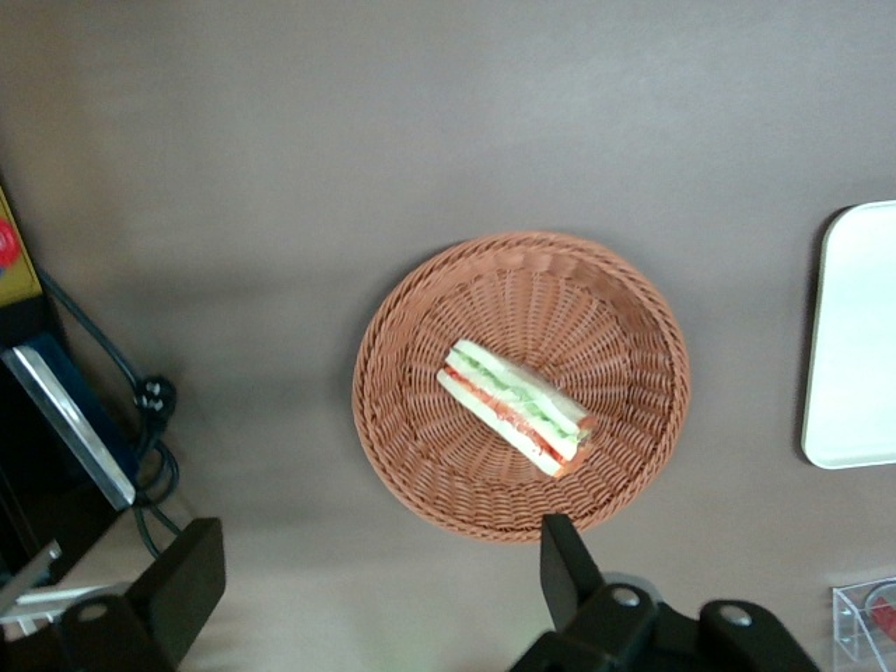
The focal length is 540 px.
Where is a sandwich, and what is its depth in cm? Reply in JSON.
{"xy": [515, 406], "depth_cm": 43.8}
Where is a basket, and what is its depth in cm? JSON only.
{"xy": [420, 462], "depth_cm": 52.7}
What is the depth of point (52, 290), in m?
0.491
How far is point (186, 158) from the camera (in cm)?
46.1
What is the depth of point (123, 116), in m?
0.450
